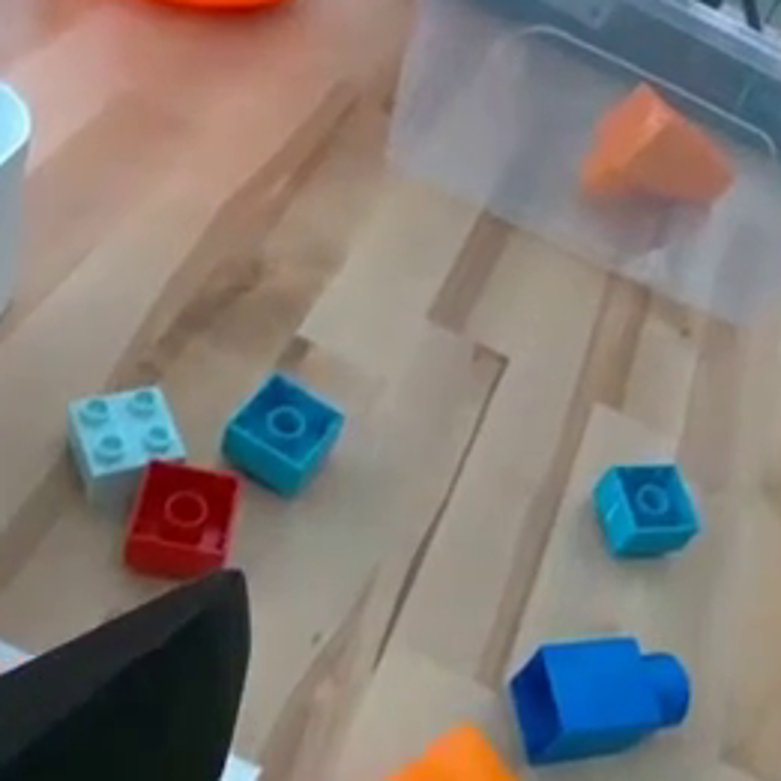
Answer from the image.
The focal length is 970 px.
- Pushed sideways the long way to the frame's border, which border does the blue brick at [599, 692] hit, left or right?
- Left
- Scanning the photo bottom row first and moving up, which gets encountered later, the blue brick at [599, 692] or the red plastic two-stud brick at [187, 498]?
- The red plastic two-stud brick
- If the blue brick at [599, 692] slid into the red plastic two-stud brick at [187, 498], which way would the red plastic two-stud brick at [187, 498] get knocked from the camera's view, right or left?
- Left
